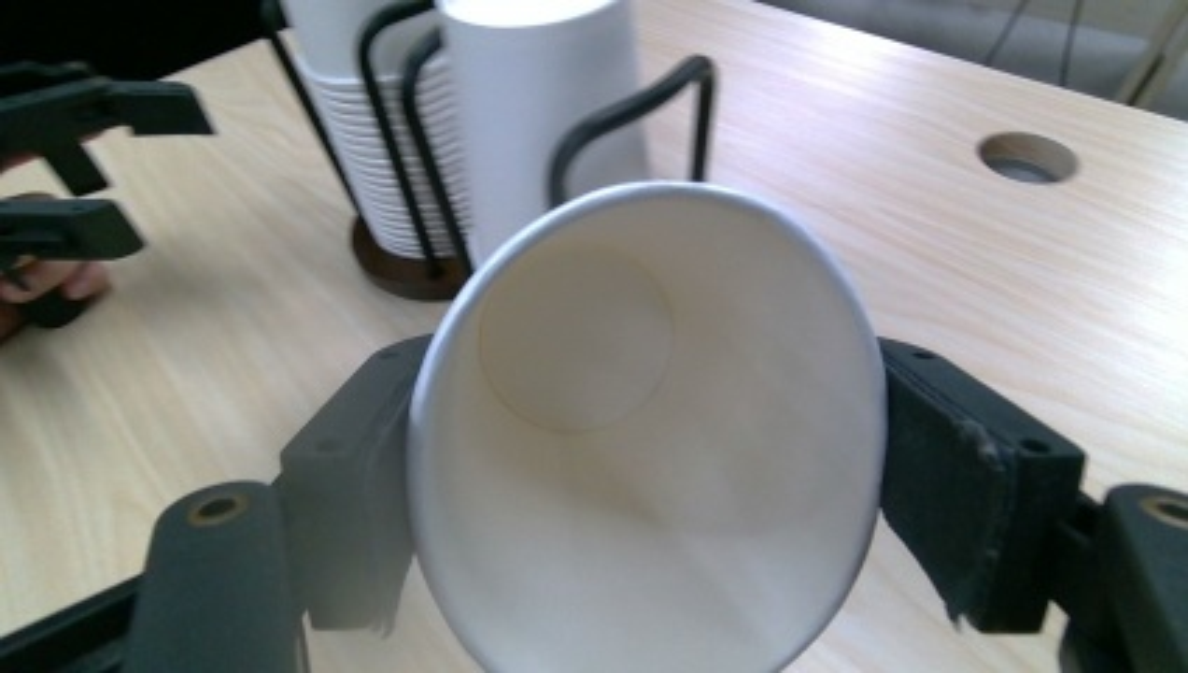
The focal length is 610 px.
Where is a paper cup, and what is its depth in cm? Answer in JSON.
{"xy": [645, 433], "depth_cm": 14.4}
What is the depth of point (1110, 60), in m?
1.203
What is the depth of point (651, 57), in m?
0.440
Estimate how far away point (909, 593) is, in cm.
19.6
